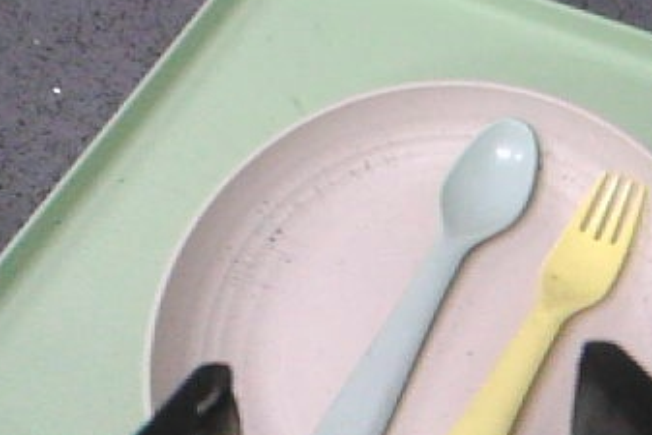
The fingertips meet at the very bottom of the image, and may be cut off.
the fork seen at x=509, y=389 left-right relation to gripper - Right
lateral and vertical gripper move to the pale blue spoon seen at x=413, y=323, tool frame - Right: 0.1 centimetres, then down: 10.3 centimetres
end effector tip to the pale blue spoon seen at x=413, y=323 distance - 22.7 centimetres
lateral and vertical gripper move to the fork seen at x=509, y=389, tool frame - Right: 3.4 centimetres, then down: 11.6 centimetres
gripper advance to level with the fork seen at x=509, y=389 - 18.0 centimetres
